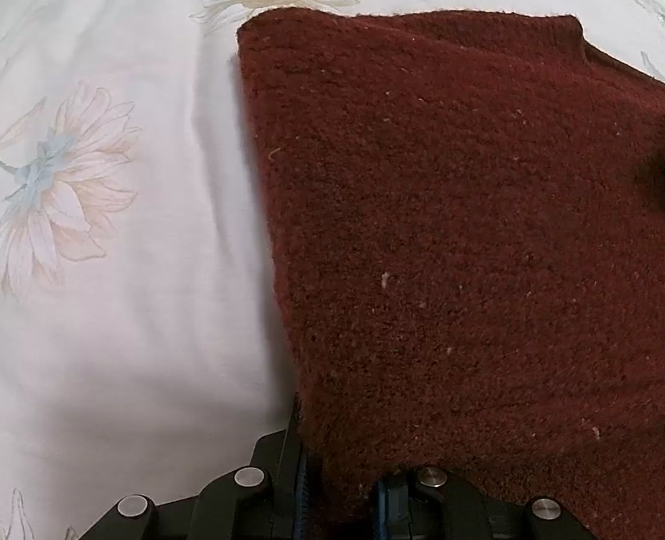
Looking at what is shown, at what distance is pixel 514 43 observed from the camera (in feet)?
0.483

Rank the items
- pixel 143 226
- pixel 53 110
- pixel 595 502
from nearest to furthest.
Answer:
pixel 595 502, pixel 143 226, pixel 53 110

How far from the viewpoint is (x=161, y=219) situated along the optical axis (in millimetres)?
116

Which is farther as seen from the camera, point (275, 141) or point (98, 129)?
point (98, 129)

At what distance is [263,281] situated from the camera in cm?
11.0

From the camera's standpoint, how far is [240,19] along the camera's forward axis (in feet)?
0.529

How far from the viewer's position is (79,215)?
0.115m

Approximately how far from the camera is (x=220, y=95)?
5.43 inches

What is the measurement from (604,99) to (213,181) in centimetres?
17.2

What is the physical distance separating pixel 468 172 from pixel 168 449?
0.117m

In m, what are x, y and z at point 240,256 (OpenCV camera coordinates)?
(-0.028, -0.004, 0.112)

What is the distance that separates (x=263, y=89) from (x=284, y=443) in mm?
105

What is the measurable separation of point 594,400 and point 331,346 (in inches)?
2.98

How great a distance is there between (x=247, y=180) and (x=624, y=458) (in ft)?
0.492

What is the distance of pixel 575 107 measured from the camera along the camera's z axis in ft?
0.410

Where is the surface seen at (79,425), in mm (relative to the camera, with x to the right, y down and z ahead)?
(-77, 45, 90)

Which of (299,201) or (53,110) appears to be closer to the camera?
(299,201)

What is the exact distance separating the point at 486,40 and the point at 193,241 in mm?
155

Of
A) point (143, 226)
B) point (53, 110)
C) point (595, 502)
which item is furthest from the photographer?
point (53, 110)

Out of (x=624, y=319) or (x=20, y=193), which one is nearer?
(x=624, y=319)

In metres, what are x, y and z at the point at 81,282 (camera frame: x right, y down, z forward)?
(-0.082, 0.002, 0.106)

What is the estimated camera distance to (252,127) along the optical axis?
0.369ft

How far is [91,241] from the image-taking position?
11.2cm
